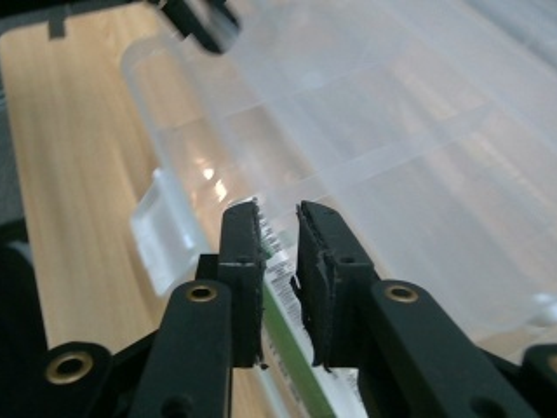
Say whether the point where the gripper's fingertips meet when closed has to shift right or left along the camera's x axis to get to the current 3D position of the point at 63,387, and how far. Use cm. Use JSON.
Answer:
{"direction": "left", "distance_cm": 2.9}

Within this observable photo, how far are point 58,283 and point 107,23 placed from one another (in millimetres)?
355

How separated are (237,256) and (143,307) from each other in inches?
9.44

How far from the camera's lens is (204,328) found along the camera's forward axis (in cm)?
6.0

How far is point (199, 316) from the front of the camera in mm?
63

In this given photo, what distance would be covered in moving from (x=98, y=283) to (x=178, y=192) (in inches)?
4.79

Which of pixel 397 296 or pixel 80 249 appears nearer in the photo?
pixel 397 296

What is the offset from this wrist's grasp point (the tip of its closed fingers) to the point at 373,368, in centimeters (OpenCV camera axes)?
(1.9, 2.3, -4.0)

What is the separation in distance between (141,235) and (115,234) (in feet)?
0.226

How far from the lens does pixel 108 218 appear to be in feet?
1.058

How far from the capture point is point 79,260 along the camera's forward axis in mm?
299

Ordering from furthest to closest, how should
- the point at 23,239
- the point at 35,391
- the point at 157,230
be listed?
the point at 23,239
the point at 157,230
the point at 35,391

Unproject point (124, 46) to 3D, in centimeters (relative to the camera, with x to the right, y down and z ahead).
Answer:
(-19.1, -20.2, 45.1)

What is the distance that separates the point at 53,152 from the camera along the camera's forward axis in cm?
35.3

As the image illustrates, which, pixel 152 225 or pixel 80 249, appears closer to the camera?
pixel 152 225

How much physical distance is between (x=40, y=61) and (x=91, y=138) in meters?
0.146

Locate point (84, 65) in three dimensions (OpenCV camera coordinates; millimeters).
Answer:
(-228, -169, 424)

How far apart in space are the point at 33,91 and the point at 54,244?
7.95 inches

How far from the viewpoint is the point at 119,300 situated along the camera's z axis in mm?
287

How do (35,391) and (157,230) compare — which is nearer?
(35,391)

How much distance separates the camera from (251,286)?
76mm

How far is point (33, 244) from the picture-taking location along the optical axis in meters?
0.300

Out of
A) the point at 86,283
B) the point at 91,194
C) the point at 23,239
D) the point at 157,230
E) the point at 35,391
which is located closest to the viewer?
the point at 35,391

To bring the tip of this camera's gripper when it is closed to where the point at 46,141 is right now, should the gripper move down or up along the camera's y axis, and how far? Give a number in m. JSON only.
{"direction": "up", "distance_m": 0.074}

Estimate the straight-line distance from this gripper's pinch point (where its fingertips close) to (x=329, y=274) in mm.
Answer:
37

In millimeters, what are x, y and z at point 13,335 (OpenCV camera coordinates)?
(-229, 109, 305)

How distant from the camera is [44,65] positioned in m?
0.418
